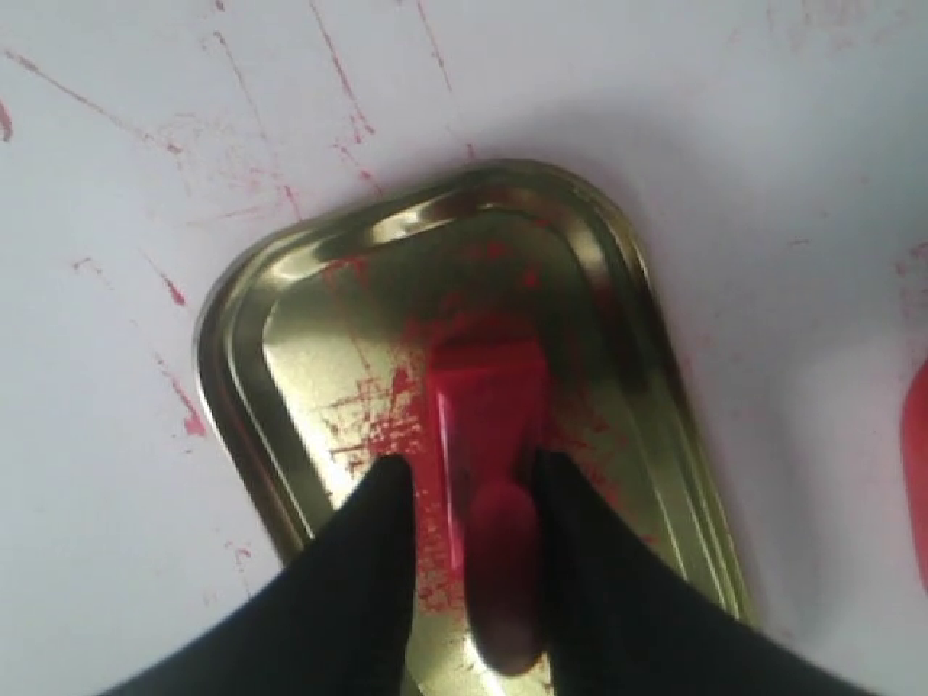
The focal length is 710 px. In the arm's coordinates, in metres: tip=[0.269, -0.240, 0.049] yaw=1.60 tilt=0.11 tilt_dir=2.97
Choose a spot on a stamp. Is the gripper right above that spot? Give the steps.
Stamp: at (486, 399)
Spot straight below the gripper: (471, 505)
Error right in the picture ≈ 0.003 m
Error up in the picture ≈ 0.016 m
Picture right, in the arm's axes = (cos(yaw), sin(yaw)) = (cos(1.60), sin(1.60)) = (-0.029, 1.000)
Picture up, in the arm's axes = (-sin(yaw), cos(yaw)) = (-1.000, -0.029)
Move = error right × picture right + error up × picture up = 0.003 × (-0.029, 1.000) + 0.016 × (-1.000, -0.029) = (-0.016, 0.003) m
Goal = tip + move = (0.269, -0.240) + (-0.016, 0.003) = (0.253, -0.237) m
Distance to move = √((-0.016)² + 0.003²) = 0.016 m
Lined up (within 0.02 m)? 0.016 < 0.02, so yes
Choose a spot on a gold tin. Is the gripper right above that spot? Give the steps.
Gold tin: at (232, 363)
Spot straight below the gripper: (471, 505)
Error right in the picture ≈ -0.046 m
Error up in the picture ≈ 0.017 m
Picture right, in the arm's axes = (cos(yaw), sin(yaw)) = (cos(1.60), sin(1.60)) = (-0.029, 1.000)
Picture up, in the arm's axes = (-sin(yaw), cos(yaw)) = (-1.000, -0.029)
Move = error right × picture right + error up × picture up = -0.046 × (-0.029, 1.000) + 0.017 × (-1.000, -0.029) = (-0.016, -0.046) m
Goal = tip + move = (0.269, -0.240) + (-0.016, -0.046) = (0.253, -0.286) m
Distance to move = √((-0.016)² + (-0.046)²) = 0.049 m
Lined up (within 0.02 m)? 0.049 ≥ 0.02, so no
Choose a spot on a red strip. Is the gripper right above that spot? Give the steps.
Red strip: at (918, 450)
Spot straight below the gripper: (471, 505)
Error right in the picture ≈ 0.087 m
Error up in the picture ≈ 0.001 m
Picture right, in the arm's axes = (cos(yaw), sin(yaw)) = (cos(1.60), sin(1.60)) = (-0.029, 1.000)
Picture up, in the arm's axes = (-sin(yaw), cos(yaw)) = (-1.000, -0.029)
Move = error right × picture right + error up × picture up = 0.087 × (-0.029, 1.000) + 0.001 × (-1.000, -0.029) = (-0.004, 0.087) m
Goal = tip + move = (0.269, -0.240) + (-0.004, 0.087) = (0.265, -0.153) m
Distance to move = √((-0.004)² + 0.087²) = 0.087 m
Lined up (within 0.02 m)? 0.087 ≥ 0.02, so no
